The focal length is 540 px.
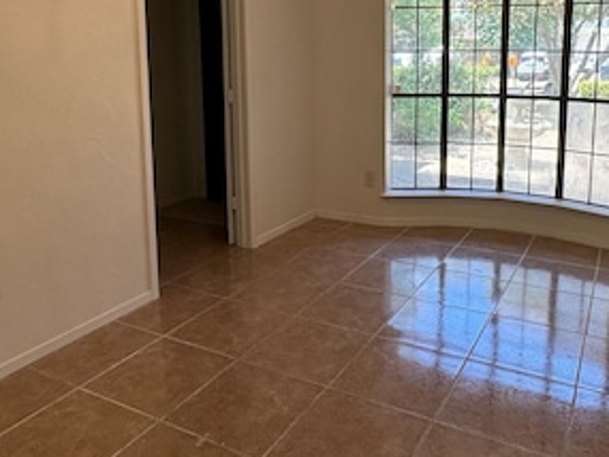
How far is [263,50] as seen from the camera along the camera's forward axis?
12.0 ft

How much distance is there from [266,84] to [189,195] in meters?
2.08

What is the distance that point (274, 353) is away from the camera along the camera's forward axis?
2.69 metres

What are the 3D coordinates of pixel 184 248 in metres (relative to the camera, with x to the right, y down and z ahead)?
(-0.83, 0.09, 4.12)

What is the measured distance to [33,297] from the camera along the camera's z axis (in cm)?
267

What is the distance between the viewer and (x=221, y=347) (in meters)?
2.77

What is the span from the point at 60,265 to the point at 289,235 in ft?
5.85

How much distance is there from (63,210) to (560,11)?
3.37m

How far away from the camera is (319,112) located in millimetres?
4306

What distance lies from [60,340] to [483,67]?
10.5 feet

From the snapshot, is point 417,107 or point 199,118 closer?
point 417,107

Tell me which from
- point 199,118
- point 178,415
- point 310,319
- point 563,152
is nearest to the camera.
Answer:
point 178,415

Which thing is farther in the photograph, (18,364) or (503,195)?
(503,195)

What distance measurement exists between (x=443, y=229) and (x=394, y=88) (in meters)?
1.17

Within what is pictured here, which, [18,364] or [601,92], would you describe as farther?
[601,92]

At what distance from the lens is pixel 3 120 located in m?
2.34

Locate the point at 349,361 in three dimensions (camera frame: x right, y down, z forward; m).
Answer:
(0.22, 0.56, 2.57)

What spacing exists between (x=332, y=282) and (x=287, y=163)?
1.17m

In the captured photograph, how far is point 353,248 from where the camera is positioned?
3.89 metres

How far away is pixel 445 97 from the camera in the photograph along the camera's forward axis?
405 cm

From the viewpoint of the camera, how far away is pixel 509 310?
9.61 feet

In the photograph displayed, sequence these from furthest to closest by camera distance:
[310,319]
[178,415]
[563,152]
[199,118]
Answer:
[199,118], [563,152], [310,319], [178,415]

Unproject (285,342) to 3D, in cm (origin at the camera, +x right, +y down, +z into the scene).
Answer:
(-7, 51, 277)
